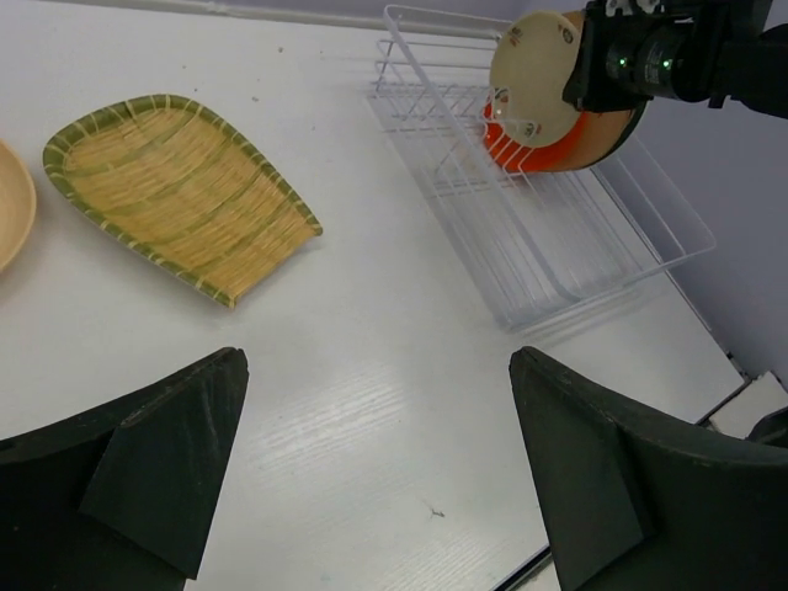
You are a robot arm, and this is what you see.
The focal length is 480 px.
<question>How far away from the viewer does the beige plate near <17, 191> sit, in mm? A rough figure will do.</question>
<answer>374</answer>
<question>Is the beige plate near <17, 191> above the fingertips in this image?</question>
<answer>yes</answer>
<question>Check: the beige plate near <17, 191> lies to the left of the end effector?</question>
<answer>yes</answer>
